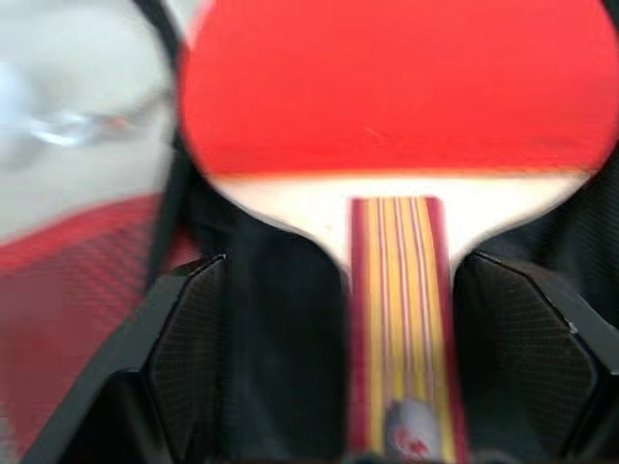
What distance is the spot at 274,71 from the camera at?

12.3 centimeters

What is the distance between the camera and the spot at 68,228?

15.4 centimeters

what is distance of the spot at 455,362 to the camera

8.3 centimeters

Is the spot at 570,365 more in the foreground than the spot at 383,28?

yep

